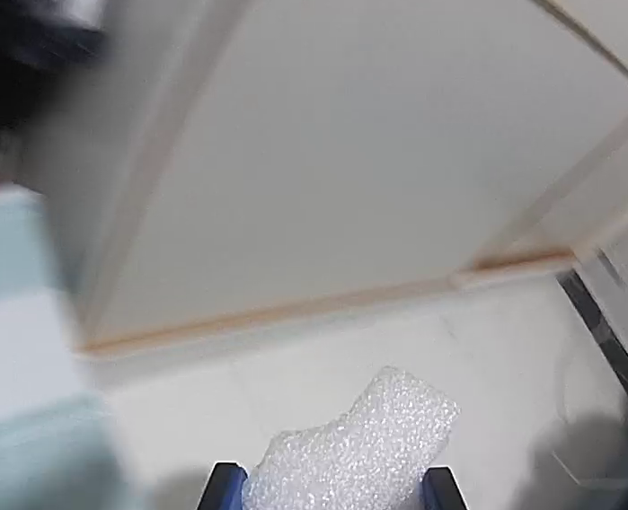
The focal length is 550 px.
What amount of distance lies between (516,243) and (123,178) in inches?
37.40

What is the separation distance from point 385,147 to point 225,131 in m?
0.197

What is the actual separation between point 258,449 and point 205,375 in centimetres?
13.9

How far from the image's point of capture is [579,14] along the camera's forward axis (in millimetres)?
486

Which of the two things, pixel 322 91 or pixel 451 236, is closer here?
pixel 322 91

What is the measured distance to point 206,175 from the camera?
458 millimetres

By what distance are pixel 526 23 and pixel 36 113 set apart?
0.480 metres

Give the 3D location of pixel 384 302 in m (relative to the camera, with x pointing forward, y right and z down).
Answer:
(1.022, 0.132, 0.087)

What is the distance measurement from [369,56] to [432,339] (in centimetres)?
84.0

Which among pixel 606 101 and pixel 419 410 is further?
pixel 606 101

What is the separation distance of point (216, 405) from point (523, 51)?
0.632 metres

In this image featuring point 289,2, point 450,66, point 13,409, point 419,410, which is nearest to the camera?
point 419,410

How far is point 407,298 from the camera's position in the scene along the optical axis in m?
1.068

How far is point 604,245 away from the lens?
1579 mm

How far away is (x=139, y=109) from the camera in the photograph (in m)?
0.376

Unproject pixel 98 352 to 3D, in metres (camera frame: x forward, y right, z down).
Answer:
(0.613, -0.256, 0.109)

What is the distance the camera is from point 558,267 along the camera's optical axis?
152.4 centimetres

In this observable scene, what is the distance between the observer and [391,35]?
16.29 inches

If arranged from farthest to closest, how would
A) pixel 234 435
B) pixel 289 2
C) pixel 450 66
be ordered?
pixel 234 435, pixel 450 66, pixel 289 2

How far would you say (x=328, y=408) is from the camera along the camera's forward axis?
35.59 inches

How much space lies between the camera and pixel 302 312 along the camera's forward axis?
83.3 cm

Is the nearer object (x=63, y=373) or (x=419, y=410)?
(x=419, y=410)

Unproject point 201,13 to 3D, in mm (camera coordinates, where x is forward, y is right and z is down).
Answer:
(317, -69, -152)
